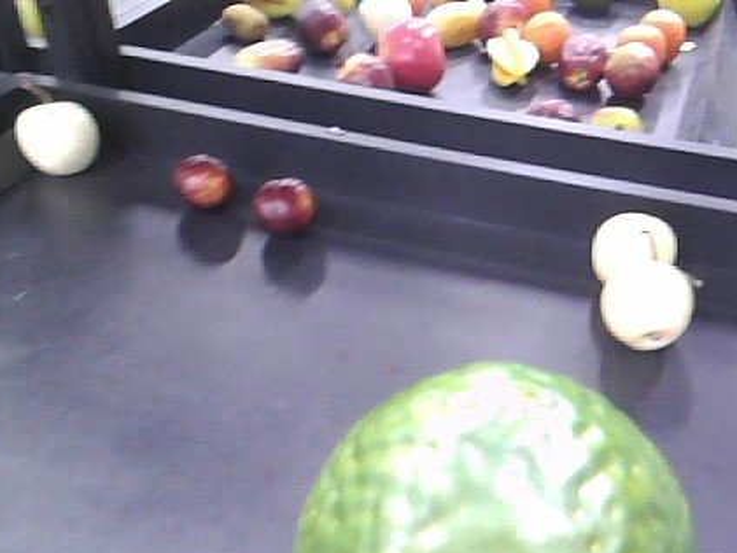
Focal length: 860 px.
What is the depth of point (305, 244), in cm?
94.1
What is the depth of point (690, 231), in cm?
92.5
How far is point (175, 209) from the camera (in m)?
0.979
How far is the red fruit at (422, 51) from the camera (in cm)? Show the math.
True size ≈ 8.6 cm
Edges: (390, 69), (442, 40)
Size in the image = √((442 − 390)² + (69 − 40)²) = 60 px
Depth = focal length × true size / size in the image = 860 × 8.6 / 60 = 123.3 cm
